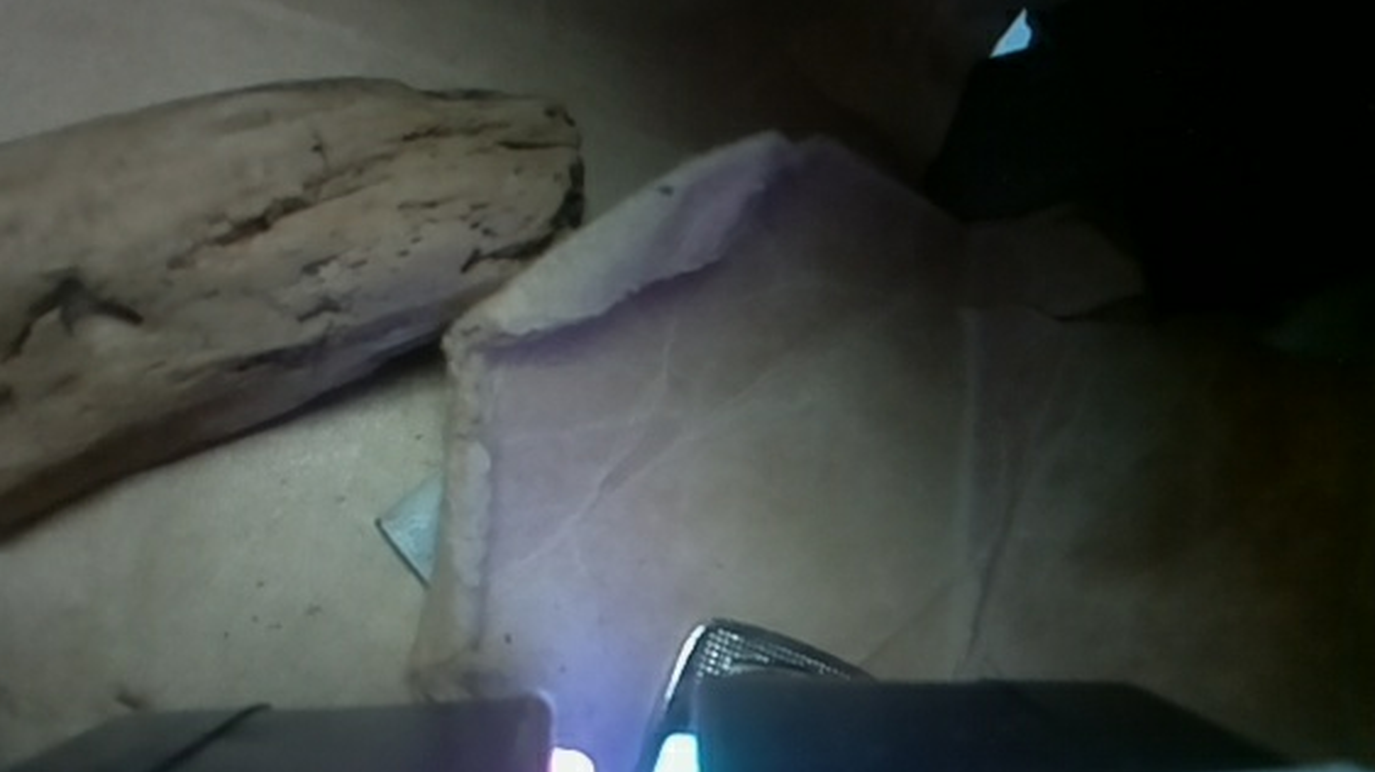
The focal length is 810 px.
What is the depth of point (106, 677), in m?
0.06
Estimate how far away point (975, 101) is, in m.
0.08
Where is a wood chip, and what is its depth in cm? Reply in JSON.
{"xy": [194, 277], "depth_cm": 5.3}
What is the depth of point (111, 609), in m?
0.06
